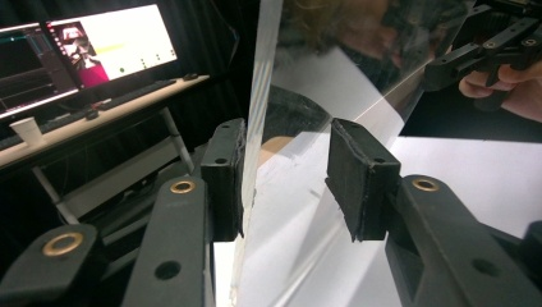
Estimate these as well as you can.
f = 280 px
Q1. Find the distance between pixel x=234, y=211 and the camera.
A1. 0.086 m from the camera.

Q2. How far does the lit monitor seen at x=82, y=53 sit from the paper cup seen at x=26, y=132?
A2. That's roughly 0.629 m.

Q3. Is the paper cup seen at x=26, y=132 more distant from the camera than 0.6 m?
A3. yes

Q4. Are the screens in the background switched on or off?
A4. Switched on

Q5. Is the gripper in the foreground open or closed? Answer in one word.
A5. Open

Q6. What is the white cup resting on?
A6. The white cup is on the desk.

